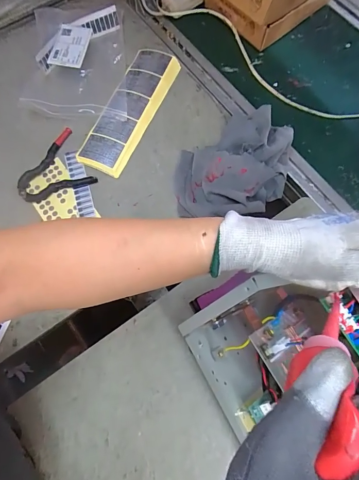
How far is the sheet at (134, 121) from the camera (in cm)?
62.1
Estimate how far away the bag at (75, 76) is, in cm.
63.4
